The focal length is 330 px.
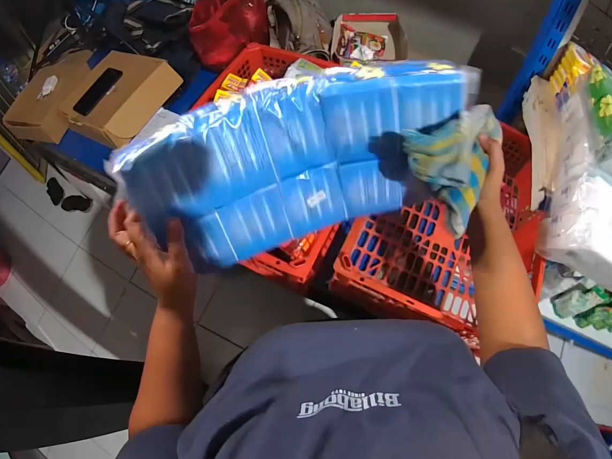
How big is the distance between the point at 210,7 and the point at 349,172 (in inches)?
25.69

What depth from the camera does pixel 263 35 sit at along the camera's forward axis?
0.710 meters

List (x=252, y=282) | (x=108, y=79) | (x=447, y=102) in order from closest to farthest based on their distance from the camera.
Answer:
(x=447, y=102)
(x=108, y=79)
(x=252, y=282)

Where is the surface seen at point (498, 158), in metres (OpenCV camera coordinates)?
(0.230, -0.081, 0.337)

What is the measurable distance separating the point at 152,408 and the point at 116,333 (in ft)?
3.762

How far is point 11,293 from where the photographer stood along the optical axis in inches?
45.68

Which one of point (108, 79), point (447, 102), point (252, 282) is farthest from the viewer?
point (252, 282)

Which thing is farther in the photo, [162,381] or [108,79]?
[108,79]

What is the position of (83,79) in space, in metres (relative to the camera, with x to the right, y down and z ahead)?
(-0.622, -0.429, 0.702)

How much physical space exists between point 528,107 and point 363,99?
19.90 inches

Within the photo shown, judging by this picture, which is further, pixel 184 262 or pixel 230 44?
pixel 230 44

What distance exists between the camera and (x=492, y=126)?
34.2 cm

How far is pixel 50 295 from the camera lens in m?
1.223

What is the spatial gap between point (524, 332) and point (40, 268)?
6.125 ft

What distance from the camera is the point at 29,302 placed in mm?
1179

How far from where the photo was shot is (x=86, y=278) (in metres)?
1.280

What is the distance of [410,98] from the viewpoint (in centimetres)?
32.1

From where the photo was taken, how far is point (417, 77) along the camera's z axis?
308 mm

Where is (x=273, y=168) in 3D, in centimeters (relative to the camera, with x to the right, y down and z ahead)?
(-3.7, -7.0, 37.1)

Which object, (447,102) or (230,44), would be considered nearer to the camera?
(447,102)

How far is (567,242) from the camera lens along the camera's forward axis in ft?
1.113

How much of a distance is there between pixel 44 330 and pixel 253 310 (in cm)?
106.9

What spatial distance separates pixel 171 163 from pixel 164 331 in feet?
0.630
